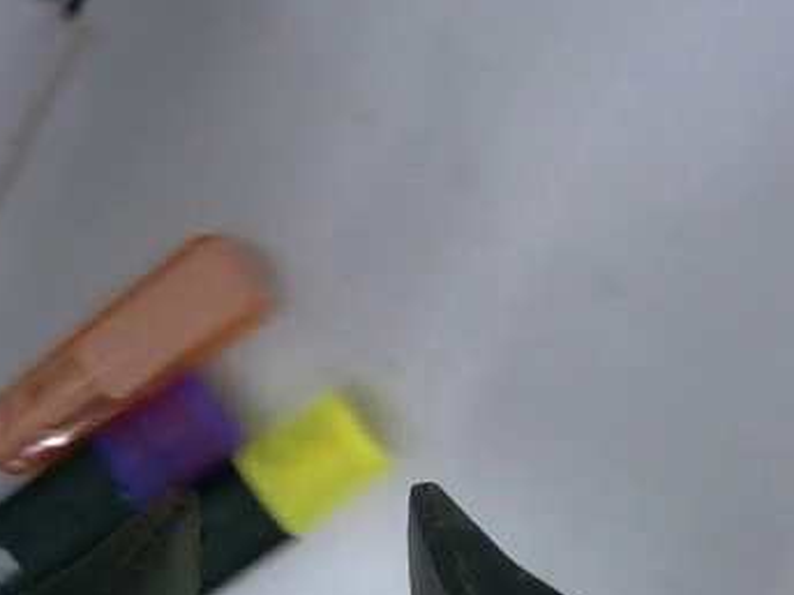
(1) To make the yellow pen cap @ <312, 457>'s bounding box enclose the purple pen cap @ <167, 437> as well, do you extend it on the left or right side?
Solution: left
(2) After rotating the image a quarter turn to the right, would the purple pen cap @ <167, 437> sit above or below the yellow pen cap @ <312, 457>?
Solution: above
